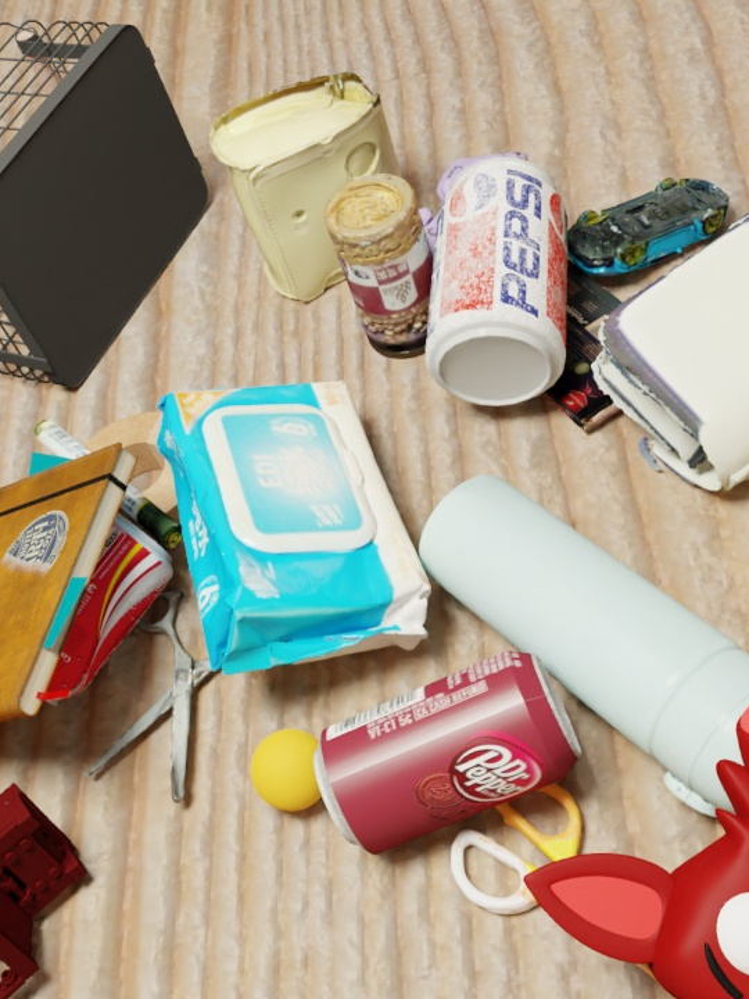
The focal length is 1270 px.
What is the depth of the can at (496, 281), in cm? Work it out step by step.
Endpoints: (496, 156), (496, 406)
Actual size ≈ 14.6 cm
Apparent size = 406 - 156 = 250 px
Depth = focal length · actual size / apparent size = 1270 · 14.6 / 250 = 74.2 cm
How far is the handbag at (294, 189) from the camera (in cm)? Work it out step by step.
Endpoints: (258, 97), (339, 282)
Actual size ≈ 13.4 cm
Apparent size = √((339 - 258)² + (282 - 97)²) = 202 px
Depth = focal length · actual size / apparent size = 1270 · 13.4 / 202 = 84.2 cm
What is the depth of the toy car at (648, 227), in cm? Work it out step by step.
Endpoints: (569, 259), (727, 195)
Actual size ≈ 10.5 cm
Apparent size = √((727 - 569)² + (259 - 195)²) = 170 px
Depth = focal length · actual size / apparent size = 1270 · 10.5 / 170 = 78.4 cm
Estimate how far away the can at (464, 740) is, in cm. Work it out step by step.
Endpoints: (324, 804), (562, 703)
Actual size ≈ 12.1 cm
Apparent size = √((562 - 324)² + (804 - 703)²) = 259 px
Depth = focal length · actual size / apparent size = 1270 · 12.1 / 259 = 59.3 cm
